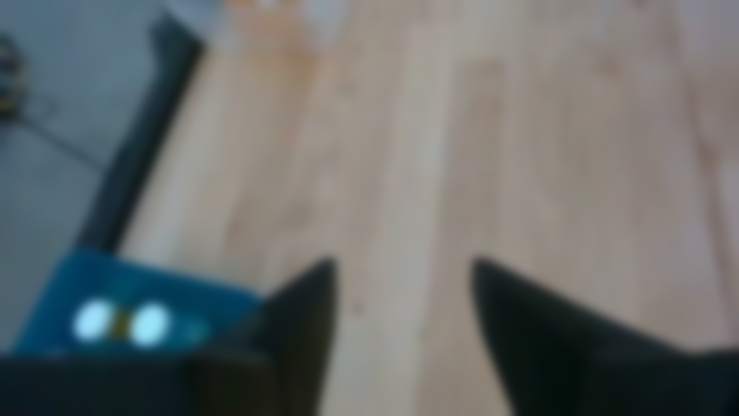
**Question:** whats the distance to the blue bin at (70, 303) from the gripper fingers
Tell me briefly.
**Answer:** Estimated at 0.305 m.

